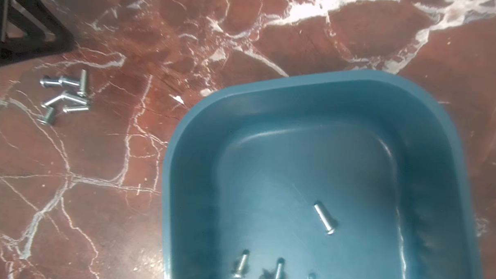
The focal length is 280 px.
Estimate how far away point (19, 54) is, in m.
0.199
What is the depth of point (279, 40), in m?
0.231
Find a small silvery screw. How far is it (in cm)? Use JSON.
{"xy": [325, 217], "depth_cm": 20.7}
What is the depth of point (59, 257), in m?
0.241
